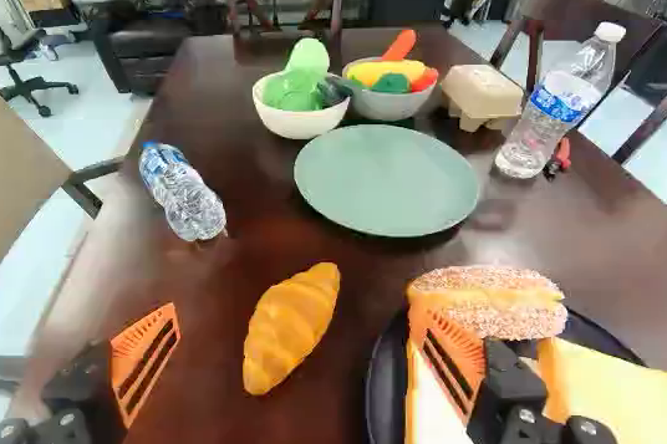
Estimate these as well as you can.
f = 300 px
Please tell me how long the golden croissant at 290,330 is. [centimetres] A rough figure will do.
13 cm.
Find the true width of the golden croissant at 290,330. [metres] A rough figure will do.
0.06 m.
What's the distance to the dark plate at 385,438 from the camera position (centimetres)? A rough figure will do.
22 cm.
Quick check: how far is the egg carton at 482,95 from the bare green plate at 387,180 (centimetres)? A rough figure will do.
24 cm.
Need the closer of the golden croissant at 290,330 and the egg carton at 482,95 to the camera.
The golden croissant.
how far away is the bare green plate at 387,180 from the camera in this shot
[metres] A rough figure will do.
0.42 m.
